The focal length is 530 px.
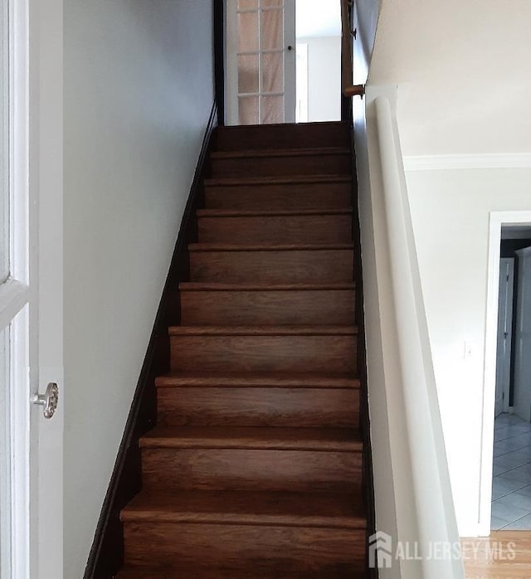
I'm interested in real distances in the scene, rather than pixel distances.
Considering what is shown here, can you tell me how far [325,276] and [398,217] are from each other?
1.02 m

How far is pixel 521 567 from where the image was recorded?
269 cm

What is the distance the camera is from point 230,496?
1.79m

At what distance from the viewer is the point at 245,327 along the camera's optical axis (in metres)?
2.18

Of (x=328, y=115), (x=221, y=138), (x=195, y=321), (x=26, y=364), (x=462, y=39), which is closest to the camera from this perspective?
(x=26, y=364)

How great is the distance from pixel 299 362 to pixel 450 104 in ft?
3.89

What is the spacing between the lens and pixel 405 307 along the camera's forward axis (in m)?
1.30

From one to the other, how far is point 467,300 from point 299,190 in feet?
3.64

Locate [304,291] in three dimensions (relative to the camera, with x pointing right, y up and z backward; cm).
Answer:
(17, -1, -233)

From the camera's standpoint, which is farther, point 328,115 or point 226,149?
point 328,115

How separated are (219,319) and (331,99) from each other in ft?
16.2

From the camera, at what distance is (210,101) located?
11.2 feet

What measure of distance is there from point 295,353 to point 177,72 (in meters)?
1.48

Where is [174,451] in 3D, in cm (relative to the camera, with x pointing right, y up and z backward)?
(-32, -57, -185)

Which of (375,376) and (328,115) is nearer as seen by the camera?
(375,376)

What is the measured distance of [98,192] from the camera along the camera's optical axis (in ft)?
5.22

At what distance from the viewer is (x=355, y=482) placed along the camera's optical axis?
1807 millimetres

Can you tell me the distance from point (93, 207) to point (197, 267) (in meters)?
1.04

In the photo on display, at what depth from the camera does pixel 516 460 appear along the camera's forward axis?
4684mm

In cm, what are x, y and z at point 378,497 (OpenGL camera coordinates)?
(33, -61, -154)

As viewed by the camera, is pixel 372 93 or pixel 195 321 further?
pixel 195 321

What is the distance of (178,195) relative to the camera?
101 inches

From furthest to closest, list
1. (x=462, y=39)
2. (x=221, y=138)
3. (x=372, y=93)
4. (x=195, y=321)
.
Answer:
(x=221, y=138) > (x=195, y=321) > (x=372, y=93) > (x=462, y=39)
